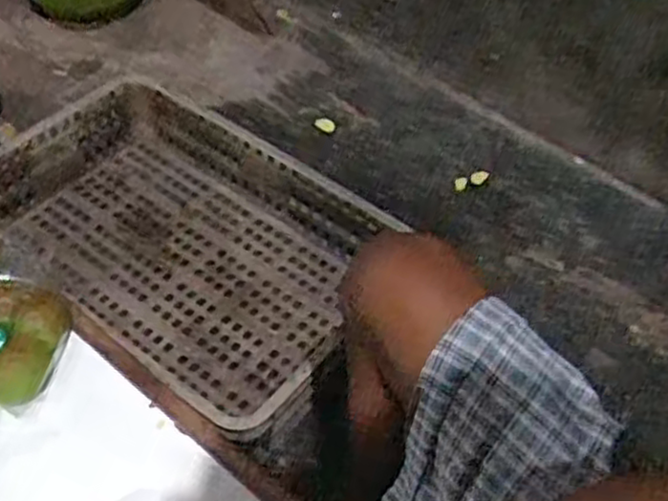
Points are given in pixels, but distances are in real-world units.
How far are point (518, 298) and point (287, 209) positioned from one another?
0.393 metres

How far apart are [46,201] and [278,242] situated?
0.367 m

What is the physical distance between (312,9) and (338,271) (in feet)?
1.732

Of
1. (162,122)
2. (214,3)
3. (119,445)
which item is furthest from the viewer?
(214,3)

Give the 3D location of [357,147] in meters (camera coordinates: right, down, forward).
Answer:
(0.043, -0.187, 1.381)

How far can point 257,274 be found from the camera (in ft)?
3.740

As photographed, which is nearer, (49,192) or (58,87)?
(49,192)

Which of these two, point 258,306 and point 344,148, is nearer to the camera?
point 258,306

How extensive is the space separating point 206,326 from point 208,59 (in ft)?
2.115

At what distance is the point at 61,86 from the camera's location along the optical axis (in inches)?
52.43

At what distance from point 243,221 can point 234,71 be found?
0.432 meters

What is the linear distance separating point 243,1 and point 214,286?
63.1 cm

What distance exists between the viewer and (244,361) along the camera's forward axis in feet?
3.431

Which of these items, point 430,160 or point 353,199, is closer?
point 353,199

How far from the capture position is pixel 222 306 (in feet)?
3.598

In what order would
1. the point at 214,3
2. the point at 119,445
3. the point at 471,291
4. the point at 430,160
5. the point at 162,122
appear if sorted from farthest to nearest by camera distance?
the point at 214,3 > the point at 430,160 > the point at 162,122 > the point at 119,445 > the point at 471,291

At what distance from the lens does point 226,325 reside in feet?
3.538

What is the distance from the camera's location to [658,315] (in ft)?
3.891

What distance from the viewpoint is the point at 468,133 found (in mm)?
1325

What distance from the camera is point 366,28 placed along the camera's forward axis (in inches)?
53.45

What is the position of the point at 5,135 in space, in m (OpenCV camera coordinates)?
(-0.577, -0.202, 1.297)

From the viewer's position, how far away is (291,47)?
1443mm

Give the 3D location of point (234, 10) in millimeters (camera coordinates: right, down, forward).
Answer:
(-199, -477, 1503)
